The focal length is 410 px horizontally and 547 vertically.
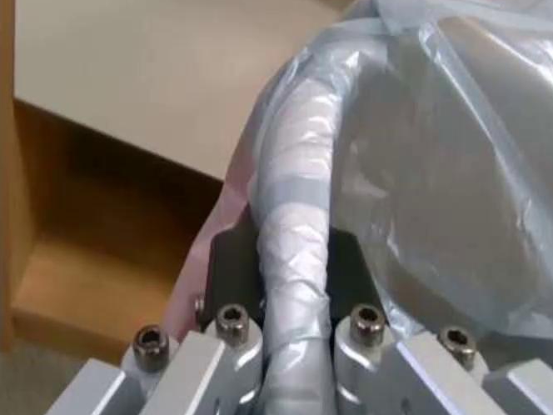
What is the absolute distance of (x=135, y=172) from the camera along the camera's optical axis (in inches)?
23.38

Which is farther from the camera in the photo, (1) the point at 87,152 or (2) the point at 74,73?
(1) the point at 87,152

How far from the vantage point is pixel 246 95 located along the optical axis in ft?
0.97

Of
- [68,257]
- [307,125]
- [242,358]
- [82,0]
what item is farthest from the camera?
[68,257]

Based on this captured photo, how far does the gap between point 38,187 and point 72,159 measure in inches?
5.67

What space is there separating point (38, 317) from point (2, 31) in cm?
24.8

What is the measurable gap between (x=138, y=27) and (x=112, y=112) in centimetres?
5.7

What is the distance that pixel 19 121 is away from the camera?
1.019 feet

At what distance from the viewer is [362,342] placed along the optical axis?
0.10 m

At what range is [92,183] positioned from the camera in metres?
0.54

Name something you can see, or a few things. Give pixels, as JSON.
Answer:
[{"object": "strand", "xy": [294, 249]}]

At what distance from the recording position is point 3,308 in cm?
40.4

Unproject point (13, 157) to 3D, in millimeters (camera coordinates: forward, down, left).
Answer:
(319, -32, 218)

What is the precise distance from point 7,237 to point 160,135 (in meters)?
0.18

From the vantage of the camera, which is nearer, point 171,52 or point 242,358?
point 242,358

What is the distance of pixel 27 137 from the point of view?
1.116ft

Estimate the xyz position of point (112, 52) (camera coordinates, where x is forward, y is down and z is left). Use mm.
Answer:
(271, -80, 113)

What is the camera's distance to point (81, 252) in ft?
1.57
